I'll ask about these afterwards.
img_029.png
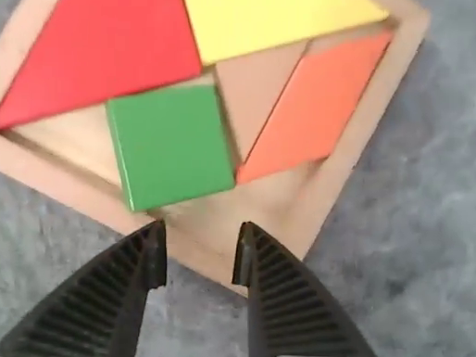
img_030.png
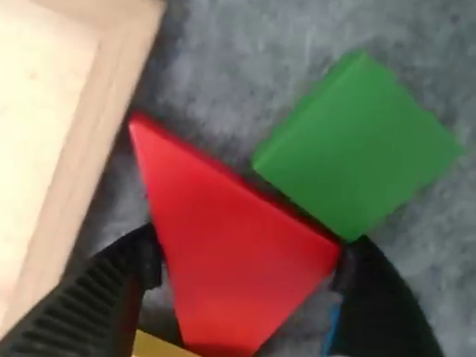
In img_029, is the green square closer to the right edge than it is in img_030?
No.
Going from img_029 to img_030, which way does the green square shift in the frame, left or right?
Right.
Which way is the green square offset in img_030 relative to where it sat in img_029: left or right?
Right.
